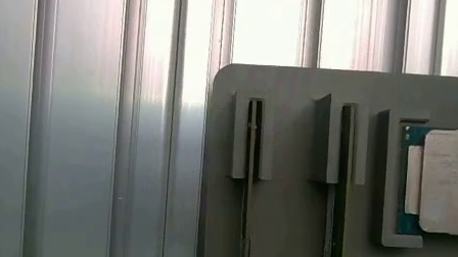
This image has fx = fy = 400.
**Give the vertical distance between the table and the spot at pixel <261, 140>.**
Its height is 2.8 cm.

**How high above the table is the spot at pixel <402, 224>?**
Its height is 1.7 cm.

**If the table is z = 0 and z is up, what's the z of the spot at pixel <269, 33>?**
Its height is 0.0 cm.

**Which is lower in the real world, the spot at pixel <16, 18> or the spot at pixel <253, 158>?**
The spot at pixel <16, 18> is lower.

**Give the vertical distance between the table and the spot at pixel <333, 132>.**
Its height is 2.7 cm.

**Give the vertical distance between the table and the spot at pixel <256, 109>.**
It's 2.6 cm up.

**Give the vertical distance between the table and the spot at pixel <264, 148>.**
It's 2.8 cm up.

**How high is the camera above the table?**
It's 18.2 cm up.

